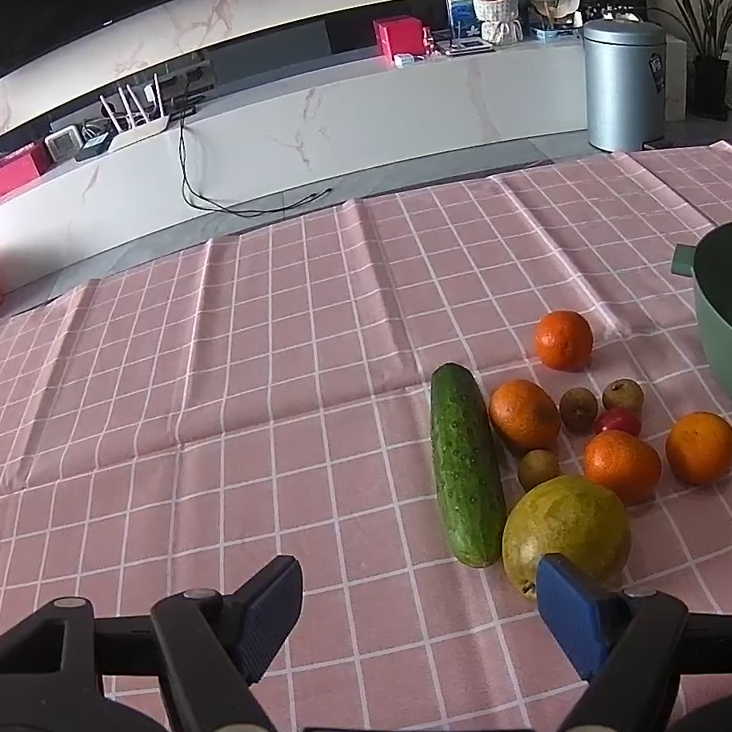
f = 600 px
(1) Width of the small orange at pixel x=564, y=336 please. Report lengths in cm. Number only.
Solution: 4.2
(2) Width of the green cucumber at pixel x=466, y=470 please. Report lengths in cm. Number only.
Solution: 3.8
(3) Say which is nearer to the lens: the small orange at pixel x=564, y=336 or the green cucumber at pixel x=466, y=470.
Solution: green cucumber
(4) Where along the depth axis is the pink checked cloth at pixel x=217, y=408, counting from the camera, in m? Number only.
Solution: 0.448
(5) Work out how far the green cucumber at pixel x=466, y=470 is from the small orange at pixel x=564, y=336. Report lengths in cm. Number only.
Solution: 13.0
